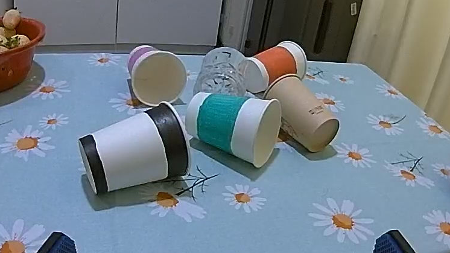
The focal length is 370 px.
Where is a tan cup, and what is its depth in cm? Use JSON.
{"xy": [310, 124], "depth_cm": 42.7}
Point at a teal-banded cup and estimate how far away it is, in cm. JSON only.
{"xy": [240, 127], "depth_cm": 38.0}
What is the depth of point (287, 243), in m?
0.319
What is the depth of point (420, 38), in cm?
115.7
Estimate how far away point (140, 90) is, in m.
0.475
